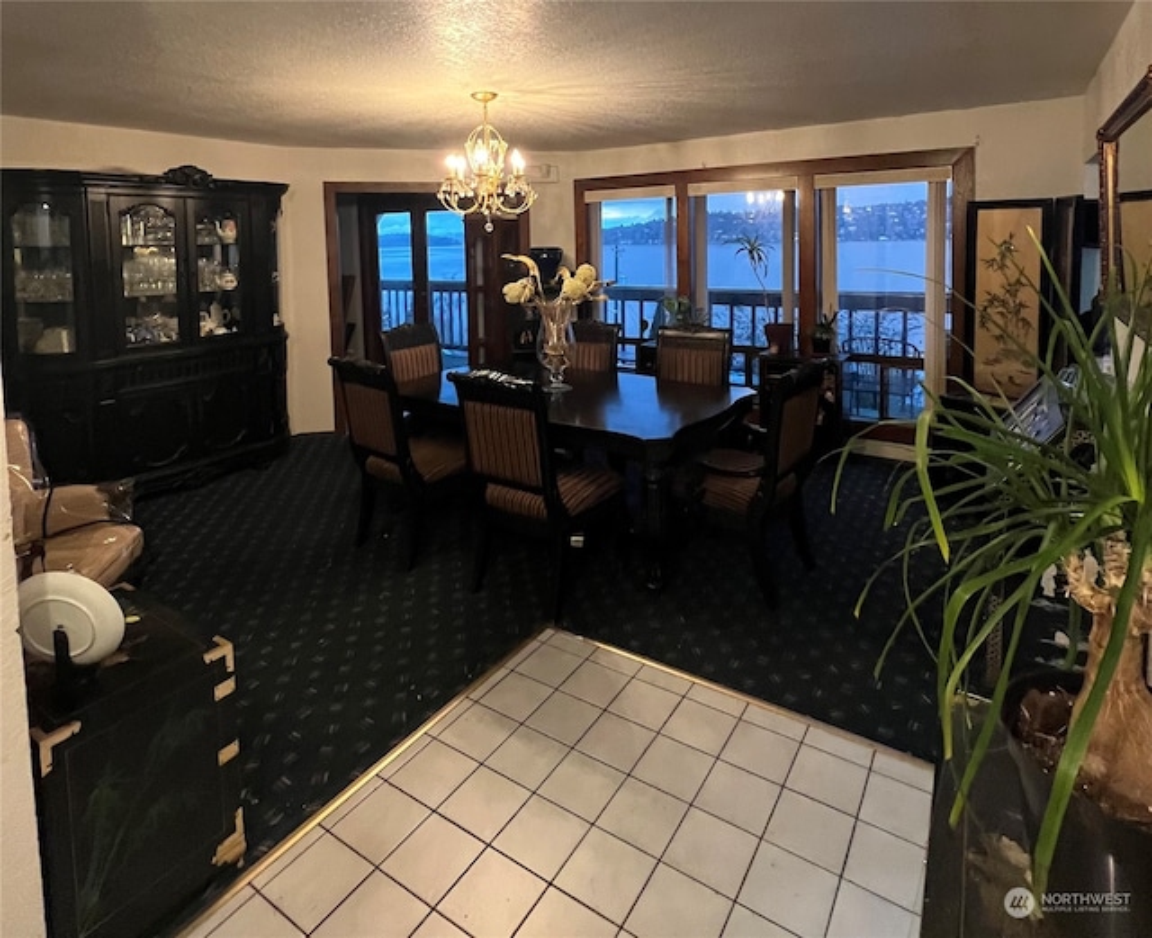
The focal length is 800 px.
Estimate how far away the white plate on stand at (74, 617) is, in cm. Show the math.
Edge pixels: (19, 618), (125, 618)
True size ≈ 22.0 cm
Apparent size = 125 − 19 = 106 px
Depth = focal length × true size ÷ apparent size = 800 × 22.0 ÷ 106 = 166.0 cm
